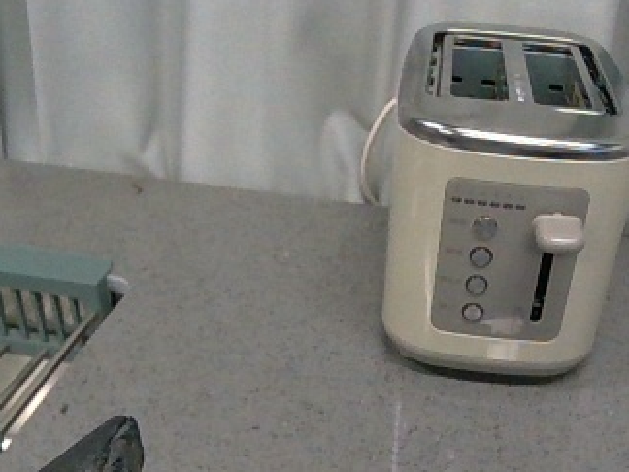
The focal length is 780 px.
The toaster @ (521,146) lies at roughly 17 inches from the camera.
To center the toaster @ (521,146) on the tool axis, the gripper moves 3 inches right and 3 inches down.
